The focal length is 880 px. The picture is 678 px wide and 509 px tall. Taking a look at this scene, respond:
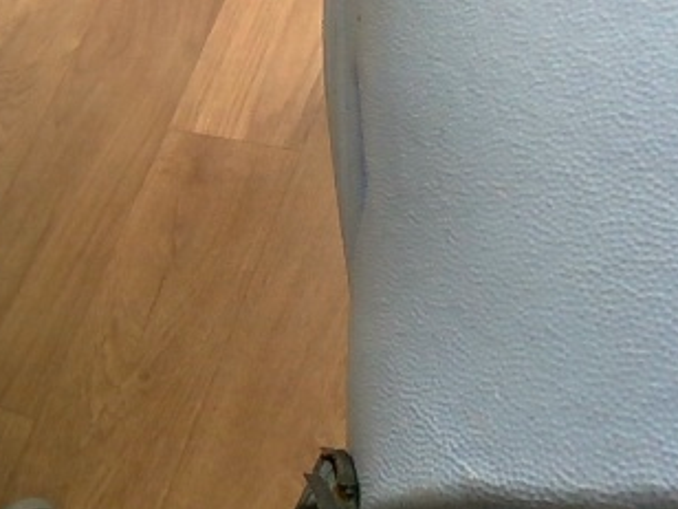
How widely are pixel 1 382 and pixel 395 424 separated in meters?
0.582

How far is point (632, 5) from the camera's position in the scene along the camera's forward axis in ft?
0.268

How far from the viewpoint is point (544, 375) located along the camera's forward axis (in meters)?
0.074

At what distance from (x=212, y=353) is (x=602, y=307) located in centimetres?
52.0

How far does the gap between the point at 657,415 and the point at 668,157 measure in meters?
0.022

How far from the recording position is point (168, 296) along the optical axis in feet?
1.983

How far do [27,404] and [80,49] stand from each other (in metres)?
0.307

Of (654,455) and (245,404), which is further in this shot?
(245,404)

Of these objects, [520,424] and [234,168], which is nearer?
[520,424]

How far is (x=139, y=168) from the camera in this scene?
661 mm

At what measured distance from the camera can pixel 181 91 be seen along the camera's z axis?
0.685 meters

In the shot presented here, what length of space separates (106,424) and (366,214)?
515 mm

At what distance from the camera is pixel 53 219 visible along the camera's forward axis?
25.87 inches

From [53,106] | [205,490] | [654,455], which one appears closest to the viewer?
[654,455]

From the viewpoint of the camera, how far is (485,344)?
3.06 inches

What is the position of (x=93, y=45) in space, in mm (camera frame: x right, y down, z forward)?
(-205, -174, 728)

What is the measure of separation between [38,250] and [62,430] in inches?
5.78

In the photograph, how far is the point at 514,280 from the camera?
3.08 inches

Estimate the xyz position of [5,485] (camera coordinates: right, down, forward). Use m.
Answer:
(-0.222, 0.154, 0.566)

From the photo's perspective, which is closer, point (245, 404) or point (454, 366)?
point (454, 366)

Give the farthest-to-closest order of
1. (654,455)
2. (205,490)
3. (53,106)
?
(53,106), (205,490), (654,455)

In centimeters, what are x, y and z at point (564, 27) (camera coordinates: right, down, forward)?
(2.1, -2.1, 8.4)

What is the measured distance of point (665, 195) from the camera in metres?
0.074
